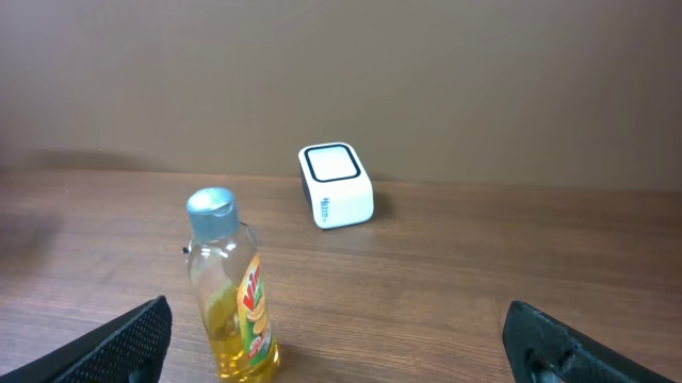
If the column index for the white barcode scanner near (337, 184) were accidentally copied from the bottle near (224, 261), would it be too small or too large, with columns numbered left to right?

too small

Suppose the picture is rotated 270 degrees clockwise. Is the bottle near (224, 261) then in the top or bottom half?

bottom

